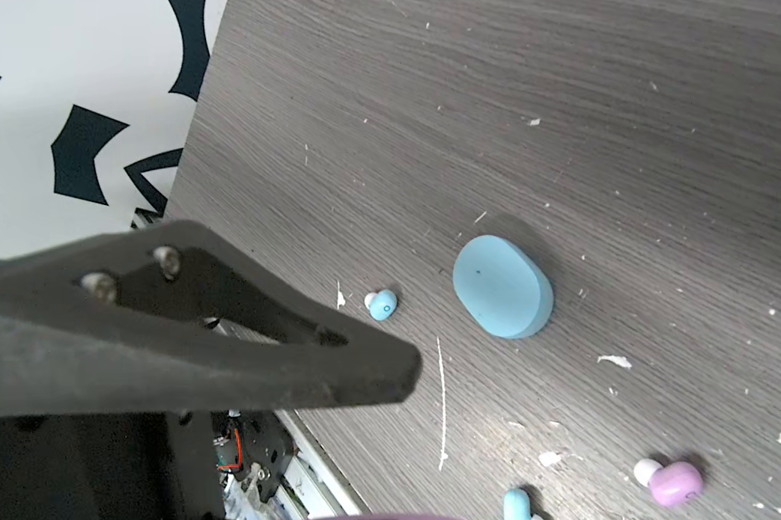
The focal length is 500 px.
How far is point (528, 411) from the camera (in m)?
0.29
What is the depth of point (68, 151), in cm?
55.5
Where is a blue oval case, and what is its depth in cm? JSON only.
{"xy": [502, 285], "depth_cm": 27.5}
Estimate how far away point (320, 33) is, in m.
0.43
